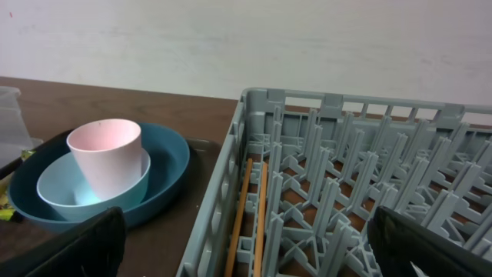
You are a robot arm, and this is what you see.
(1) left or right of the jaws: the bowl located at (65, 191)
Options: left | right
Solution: left
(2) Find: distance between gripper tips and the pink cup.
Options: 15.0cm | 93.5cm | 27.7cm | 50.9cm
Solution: 27.7cm
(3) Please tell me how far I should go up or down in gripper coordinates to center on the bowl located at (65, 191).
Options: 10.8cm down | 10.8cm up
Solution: 10.8cm down
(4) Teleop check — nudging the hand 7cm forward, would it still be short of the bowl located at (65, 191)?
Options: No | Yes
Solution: Yes
